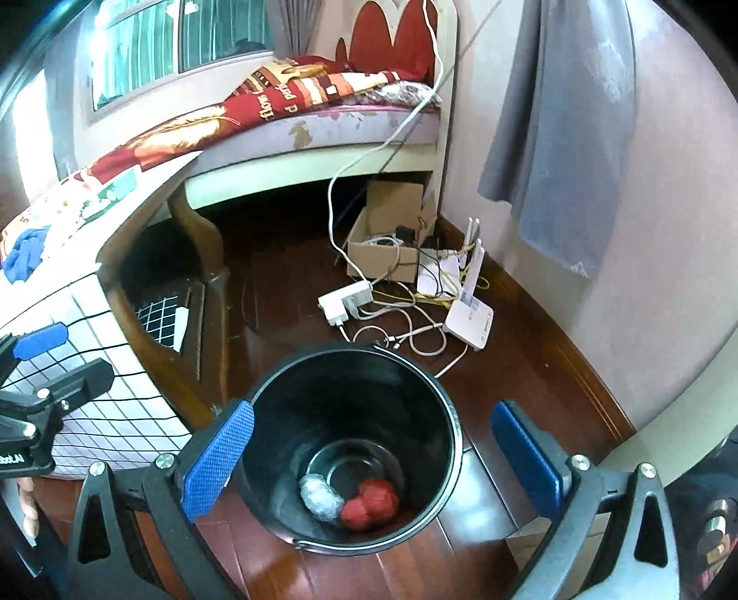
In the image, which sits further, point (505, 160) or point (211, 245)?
point (211, 245)

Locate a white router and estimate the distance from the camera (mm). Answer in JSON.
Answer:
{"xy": [471, 323], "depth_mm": 652}

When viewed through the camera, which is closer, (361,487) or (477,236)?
(361,487)

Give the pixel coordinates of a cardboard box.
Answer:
[388, 240]

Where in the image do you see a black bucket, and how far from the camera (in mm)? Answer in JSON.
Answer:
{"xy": [443, 397], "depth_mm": 289}

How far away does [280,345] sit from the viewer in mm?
652

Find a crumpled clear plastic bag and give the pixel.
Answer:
[319, 497]

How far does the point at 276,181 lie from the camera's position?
0.692 meters

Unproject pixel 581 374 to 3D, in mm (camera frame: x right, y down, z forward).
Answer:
(498, 132, 530)

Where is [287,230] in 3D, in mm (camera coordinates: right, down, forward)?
(-333, -349, 1046)

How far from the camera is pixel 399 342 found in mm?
655

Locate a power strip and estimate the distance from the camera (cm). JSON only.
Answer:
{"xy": [346, 298], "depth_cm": 68.4}

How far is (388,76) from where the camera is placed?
1.911ft

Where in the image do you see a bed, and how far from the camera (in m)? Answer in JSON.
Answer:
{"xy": [323, 125], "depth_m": 0.618}

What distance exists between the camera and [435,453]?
299 millimetres

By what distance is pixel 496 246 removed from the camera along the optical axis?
2.476 ft

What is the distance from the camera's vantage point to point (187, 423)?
0.941 ft

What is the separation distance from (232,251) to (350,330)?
0.618 meters

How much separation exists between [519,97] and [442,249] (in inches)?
25.58

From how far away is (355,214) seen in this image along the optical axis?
42.02 inches

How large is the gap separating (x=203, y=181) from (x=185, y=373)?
539 millimetres

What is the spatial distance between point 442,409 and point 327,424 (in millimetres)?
221

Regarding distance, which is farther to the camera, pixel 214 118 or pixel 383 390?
pixel 214 118
